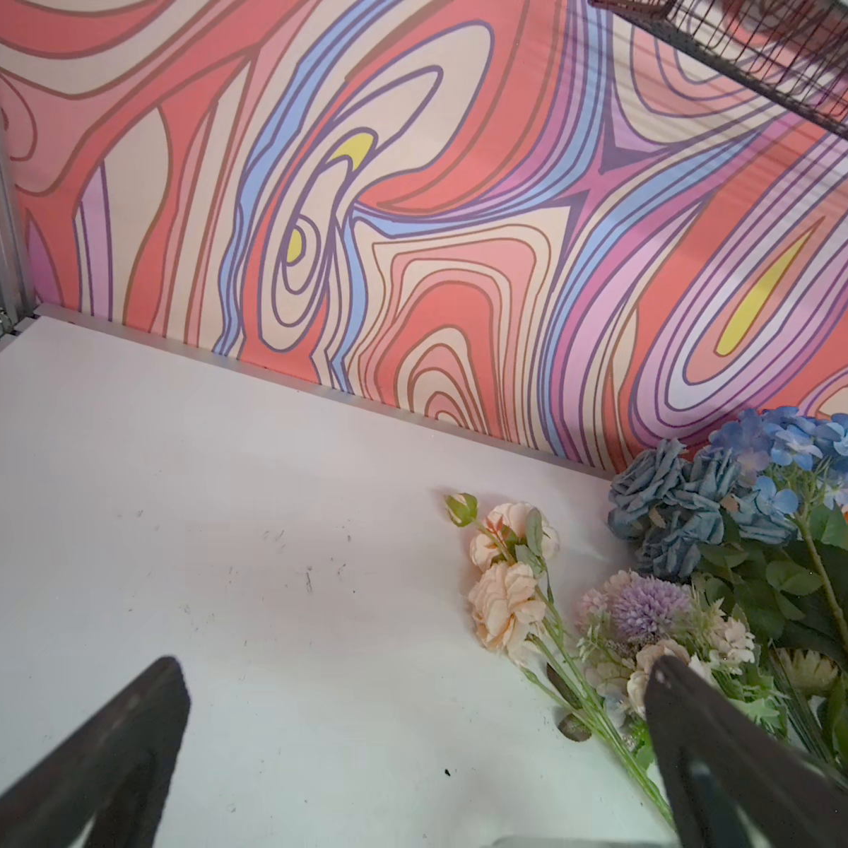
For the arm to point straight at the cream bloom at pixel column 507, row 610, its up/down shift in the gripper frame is 20.8 cm down.
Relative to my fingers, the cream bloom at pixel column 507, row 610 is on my right.
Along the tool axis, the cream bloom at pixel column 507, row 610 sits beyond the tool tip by 20.7 cm.
